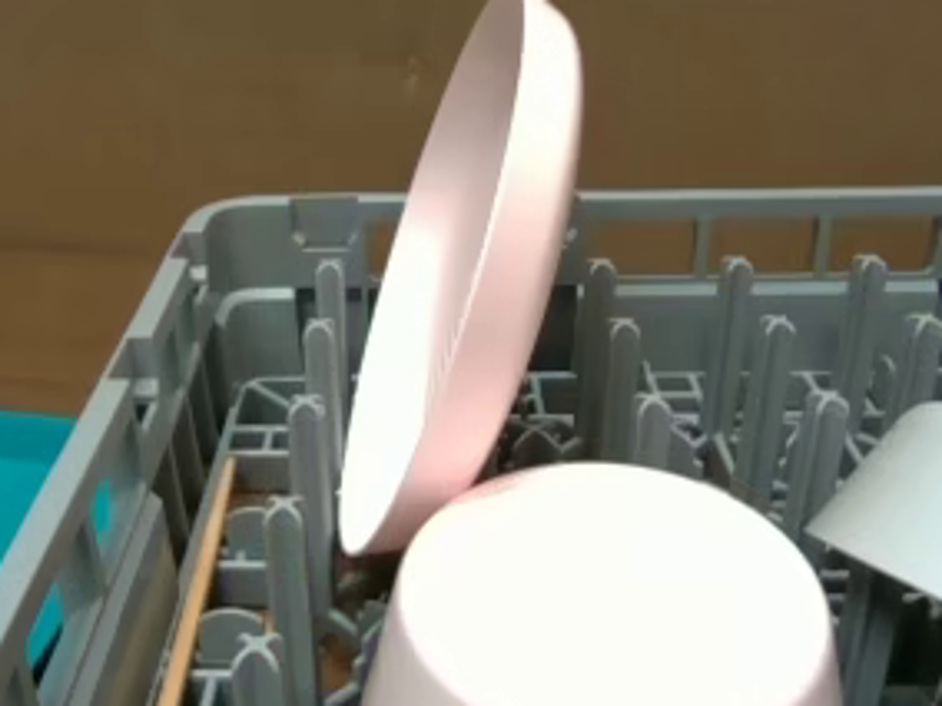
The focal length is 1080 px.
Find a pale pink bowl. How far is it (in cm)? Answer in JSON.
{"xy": [602, 694], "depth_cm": 21.8}
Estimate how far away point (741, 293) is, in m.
0.451
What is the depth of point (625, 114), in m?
0.575
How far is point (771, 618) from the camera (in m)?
0.236
